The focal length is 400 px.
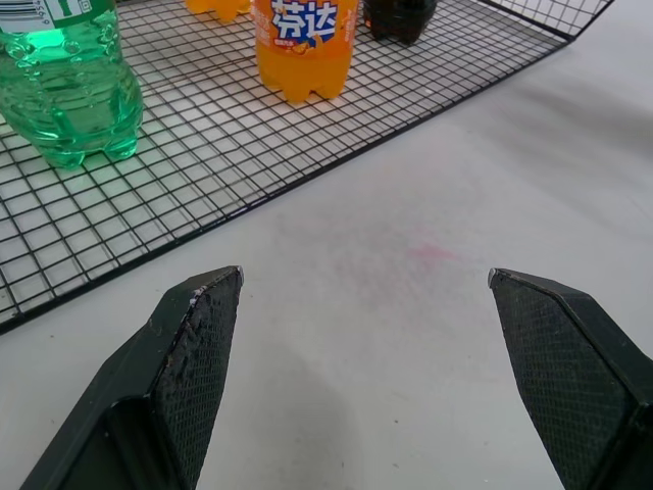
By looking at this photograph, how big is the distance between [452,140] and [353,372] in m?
0.175

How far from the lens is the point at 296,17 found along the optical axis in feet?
0.732

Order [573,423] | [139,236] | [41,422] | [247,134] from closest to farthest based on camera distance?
[573,423]
[41,422]
[139,236]
[247,134]

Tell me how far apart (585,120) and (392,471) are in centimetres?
29.1

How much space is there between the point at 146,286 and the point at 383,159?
149 mm

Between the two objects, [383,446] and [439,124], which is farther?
[439,124]

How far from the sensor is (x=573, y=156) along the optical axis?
26.7 centimetres

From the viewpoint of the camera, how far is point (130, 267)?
17.3 centimetres

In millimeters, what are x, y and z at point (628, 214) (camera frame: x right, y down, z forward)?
(178, -19, 235)

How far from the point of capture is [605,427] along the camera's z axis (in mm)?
62

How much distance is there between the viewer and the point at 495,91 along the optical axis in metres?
0.311

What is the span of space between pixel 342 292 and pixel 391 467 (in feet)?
0.236

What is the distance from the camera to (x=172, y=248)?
18.2 cm

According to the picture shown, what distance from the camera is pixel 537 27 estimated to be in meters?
0.403

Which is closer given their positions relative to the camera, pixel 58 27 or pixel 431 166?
pixel 58 27

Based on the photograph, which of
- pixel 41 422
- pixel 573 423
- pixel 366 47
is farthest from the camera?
pixel 366 47

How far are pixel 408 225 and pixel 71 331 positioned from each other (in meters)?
0.158

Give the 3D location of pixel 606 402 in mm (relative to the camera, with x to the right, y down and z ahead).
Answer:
(43, 24, 62)

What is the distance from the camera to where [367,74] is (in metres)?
0.303

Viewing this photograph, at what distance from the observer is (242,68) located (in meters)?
0.290

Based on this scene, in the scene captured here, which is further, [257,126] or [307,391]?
[257,126]

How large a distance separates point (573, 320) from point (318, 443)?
99 mm

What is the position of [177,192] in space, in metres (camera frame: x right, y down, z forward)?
(-0.076, -0.028, 0.205)
